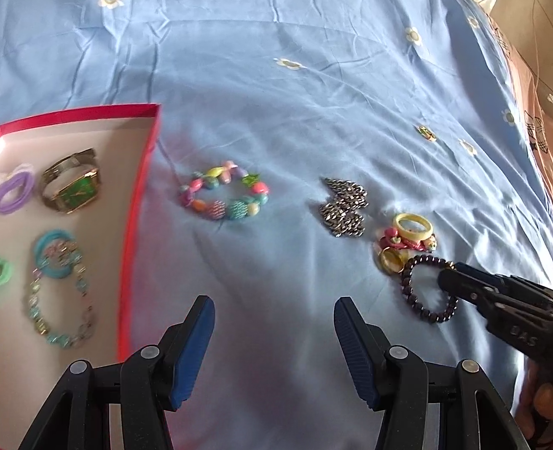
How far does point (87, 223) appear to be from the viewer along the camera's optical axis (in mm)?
150

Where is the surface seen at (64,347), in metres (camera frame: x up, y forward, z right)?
(-0.071, 0.103, -0.126)

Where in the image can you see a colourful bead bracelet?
(224, 196)

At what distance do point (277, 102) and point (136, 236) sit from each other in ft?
0.66

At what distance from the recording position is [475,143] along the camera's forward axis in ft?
1.29

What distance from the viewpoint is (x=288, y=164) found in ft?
0.74

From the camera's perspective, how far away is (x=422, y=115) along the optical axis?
1.196 feet

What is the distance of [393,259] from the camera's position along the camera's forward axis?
188 millimetres

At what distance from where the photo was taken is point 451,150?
0.31m

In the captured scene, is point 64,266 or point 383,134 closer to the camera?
point 64,266

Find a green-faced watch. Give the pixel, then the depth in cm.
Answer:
[71, 186], 13.8 cm

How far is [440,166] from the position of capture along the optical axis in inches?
10.56

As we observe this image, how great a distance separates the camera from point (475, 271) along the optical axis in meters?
0.16

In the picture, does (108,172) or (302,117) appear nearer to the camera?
(108,172)

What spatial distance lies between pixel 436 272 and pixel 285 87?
0.27 meters

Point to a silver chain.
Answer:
(343, 207)

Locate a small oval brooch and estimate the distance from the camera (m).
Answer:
(425, 131), 0.306 m

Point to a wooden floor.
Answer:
(547,14)

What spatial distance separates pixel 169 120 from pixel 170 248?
15.7cm

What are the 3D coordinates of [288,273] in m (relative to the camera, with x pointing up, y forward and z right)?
(-0.030, 0.158, 0.007)

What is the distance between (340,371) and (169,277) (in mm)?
113

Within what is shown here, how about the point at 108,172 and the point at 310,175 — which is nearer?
the point at 108,172

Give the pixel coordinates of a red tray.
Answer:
(141, 186)
